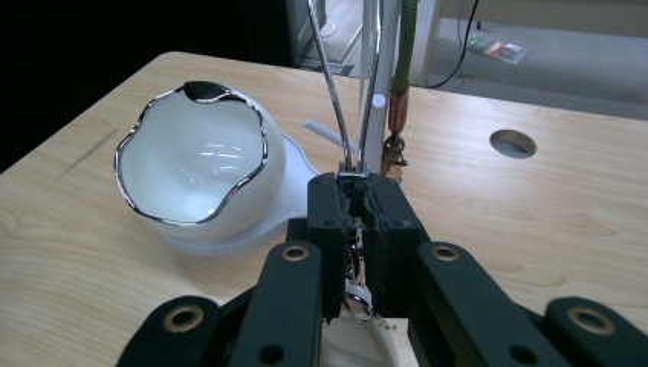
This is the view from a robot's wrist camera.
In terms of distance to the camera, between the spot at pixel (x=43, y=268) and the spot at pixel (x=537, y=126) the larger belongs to the spot at pixel (x=537, y=126).
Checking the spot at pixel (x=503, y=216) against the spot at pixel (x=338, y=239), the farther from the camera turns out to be the spot at pixel (x=503, y=216).
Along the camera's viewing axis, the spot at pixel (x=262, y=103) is 44.7cm out.
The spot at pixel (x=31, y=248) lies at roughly 31.2cm from the camera.
